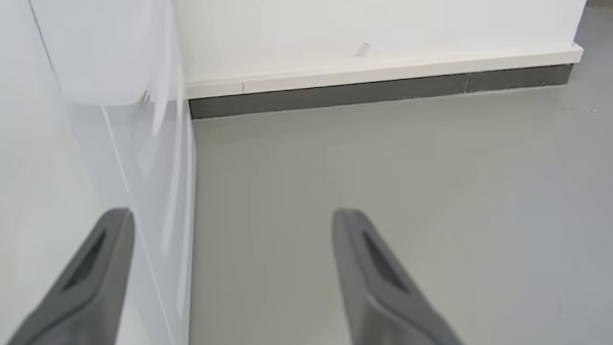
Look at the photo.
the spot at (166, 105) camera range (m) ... 0.56
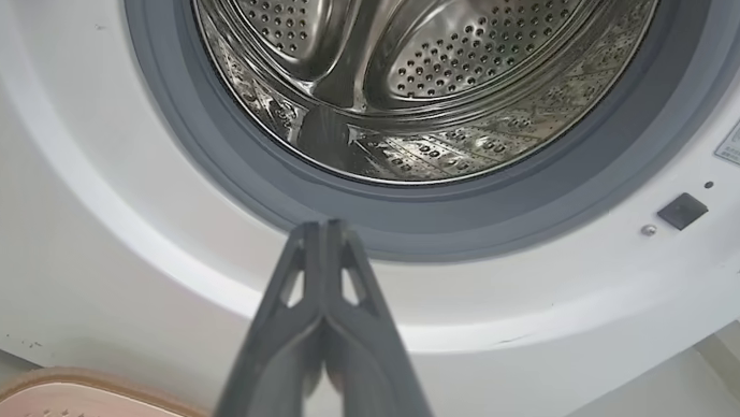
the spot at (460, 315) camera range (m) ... 0.43
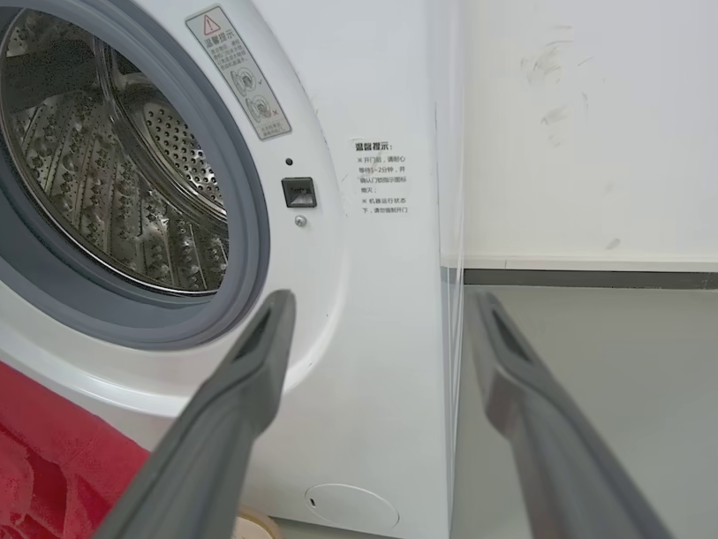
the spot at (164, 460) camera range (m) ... 0.07
